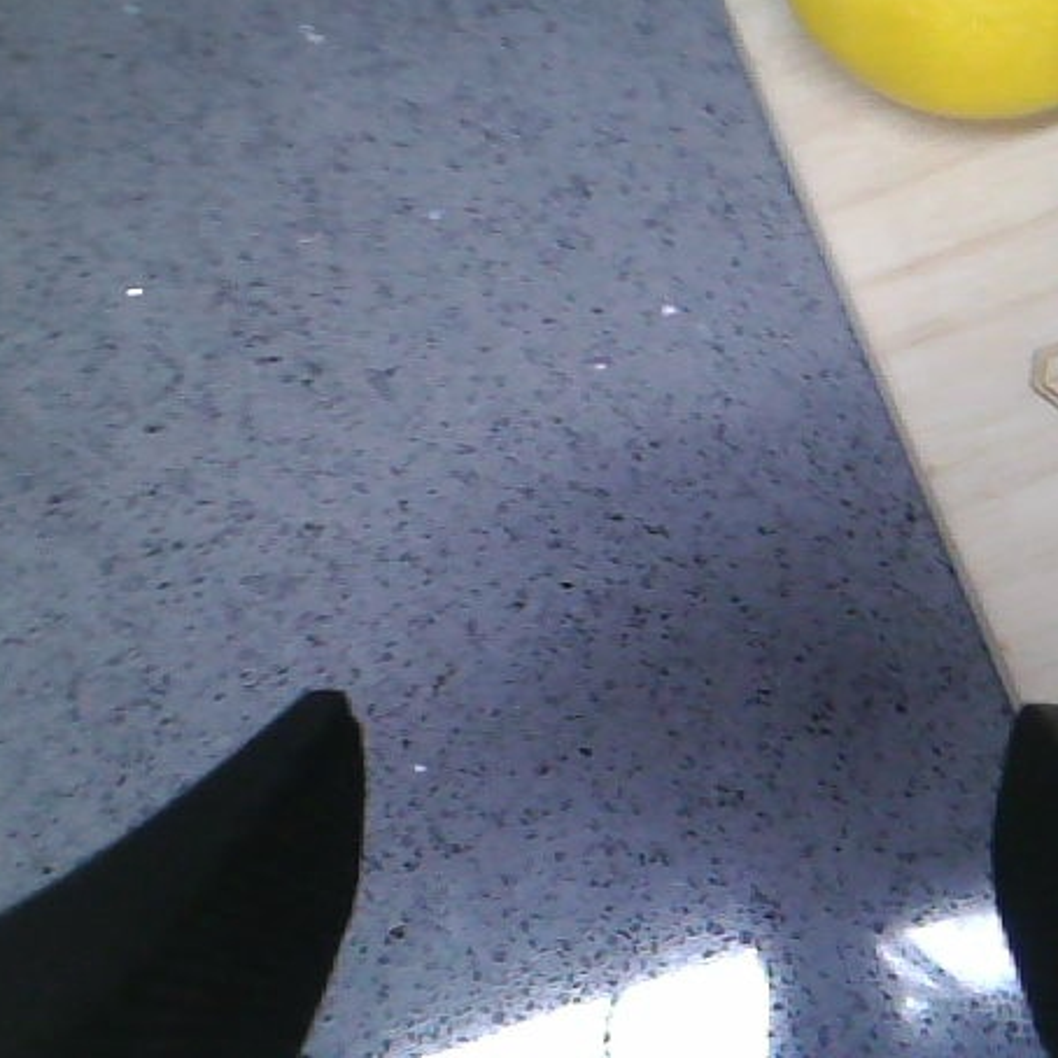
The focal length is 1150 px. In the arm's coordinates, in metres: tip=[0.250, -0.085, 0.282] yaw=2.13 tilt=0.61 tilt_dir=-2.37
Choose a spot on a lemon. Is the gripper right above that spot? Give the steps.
Lemon: at (958, 26)
Going straight down, the gripper lands at: (764, 753)
Gap right in the picture ≈ 0.042 m
Gap up in the picture ≈ 0.150 m
Picture right, in the arm's axes = (cos(yaw), sin(yaw)) = (cos(2.13), sin(2.13)) = (-0.531, 0.848)
Picture up, in the arm's axes = (-sin(yaw), cos(yaw)) = (-0.848, -0.531)
Move = gap right * picture right + gap up * picture up = 0.042 * (-0.531, 0.848) + 0.150 * (-0.848, -0.531) = (-0.150, -0.044) m
Goal = tip + move = (0.250, -0.085) + (-0.150, -0.044) = (0.100, -0.129) m
Distance to move = sqrt((-0.150)^2 + (-0.044)^2) = 0.156 m
Lined up (within 0.02 m)? 0.156 >= 0.02, so no
